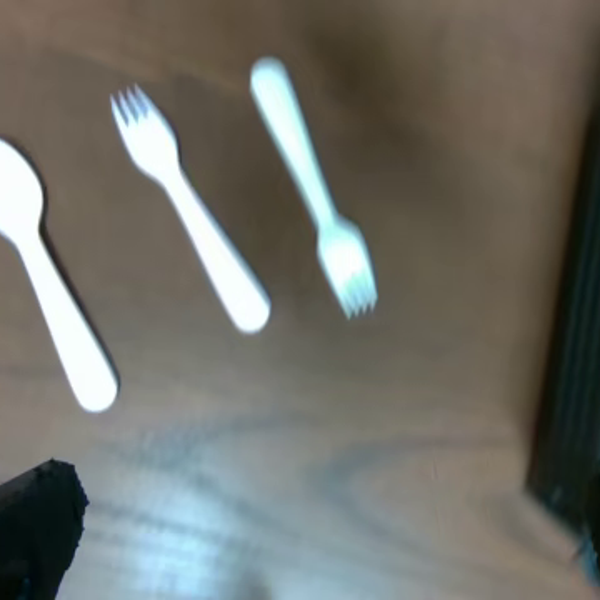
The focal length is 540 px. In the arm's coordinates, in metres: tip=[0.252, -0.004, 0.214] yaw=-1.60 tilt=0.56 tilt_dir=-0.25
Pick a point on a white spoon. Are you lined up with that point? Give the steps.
White spoon: pixel (9, 189)
Spot straight below the gripper: (274, 393)
Offset right in the picture ~ -0.153 m
Offset up in the picture ~ 0.115 m
Picture right, in the arm's axes = (cos(yaw), sin(yaw)) = (cos(-1.60), sin(-1.60)) = (-0.029, -1.000)
Picture up, in the arm's axes = (-sin(yaw), cos(yaw)) = (1.000, -0.029)
Move = offset right * picture right + offset up * picture up = -0.153 * (-0.029, -1.000) + 0.115 * (1.000, -0.029) = (0.119, 0.150) m
Goal = tip + move = (0.252, -0.004) + (0.119, 0.150) = (0.371, 0.146) m
Distance to move = sqrt(0.119**2 + 0.150**2) = 0.191 m
Lined up (within 0.02 m)? 0.191 >= 0.02, so no
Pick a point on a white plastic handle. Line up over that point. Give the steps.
White plastic handle: pixel (270, 84)
Spot straight below the gripper: (274, 393)
Offset right in the picture ~ -0.006 m
Offset up in the picture ~ 0.188 m
Picture right, in the arm's axes = (cos(yaw), sin(yaw)) = (cos(-1.60), sin(-1.60)) = (-0.029, -1.000)
Picture up, in the arm's axes = (-sin(yaw), cos(yaw)) = (1.000, -0.029)
Move = offset right * picture right + offset up * picture up = -0.006 * (-0.029, -1.000) + 0.188 * (1.000, -0.029) = (0.188, 0.001) m
Goal = tip + move = (0.252, -0.004) + (0.188, 0.001) = (0.440, -0.003) m
Distance to move = sqrt(0.188**2 + 0.001**2) = 0.188 m
Lined up before moving (within 0.02 m)? 0.188 >= 0.02, so no
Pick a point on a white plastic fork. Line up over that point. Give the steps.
White plastic fork: pixel (342, 244)
Spot straight below the gripper: (274, 393)
Offset right in the picture ~ 0.037 m
Offset up in the picture ~ 0.088 m
Picture right, in the arm's axes = (cos(yaw), sin(yaw)) = (cos(-1.60), sin(-1.60)) = (-0.029, -1.000)
Picture up, in the arm's axes = (-sin(yaw), cos(yaw)) = (1.000, -0.029)
Move = offset right * picture right + offset up * picture up = 0.037 * (-0.029, -1.000) + 0.088 * (1.000, -0.029) = (0.087, -0.040) m
Goal = tip + move = (0.252, -0.004) + (0.087, -0.040) = (0.339, -0.044) m
Distance to move = sqrt(0.087**2 + (-0.040)**2) = 0.096 m
Lined up before moving (within 0.02 m)? 0.096 >= 0.02, so no
